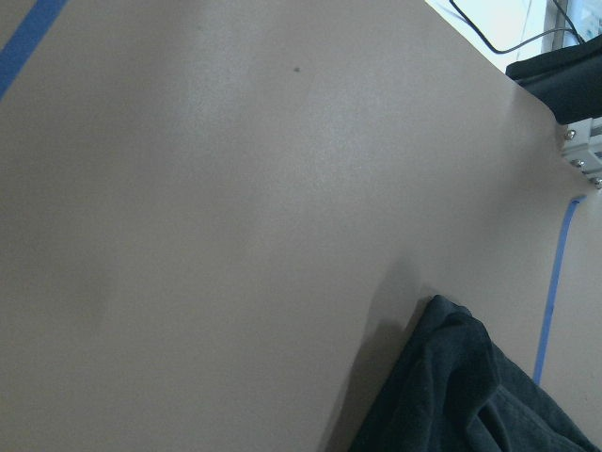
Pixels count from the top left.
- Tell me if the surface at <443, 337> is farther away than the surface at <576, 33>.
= no
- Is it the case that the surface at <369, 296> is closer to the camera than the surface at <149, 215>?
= no
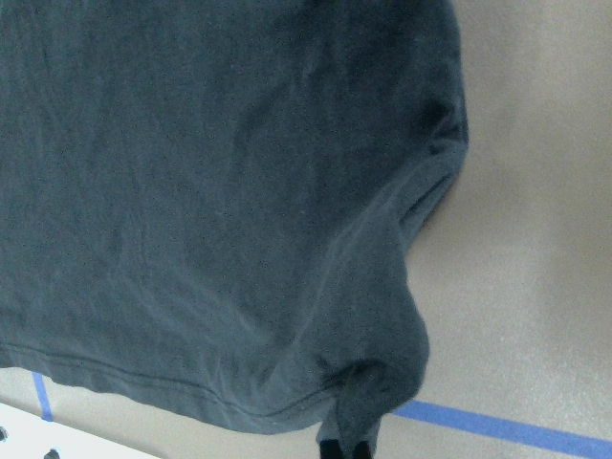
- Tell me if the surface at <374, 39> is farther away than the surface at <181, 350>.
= no
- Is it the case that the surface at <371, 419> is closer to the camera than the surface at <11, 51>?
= yes
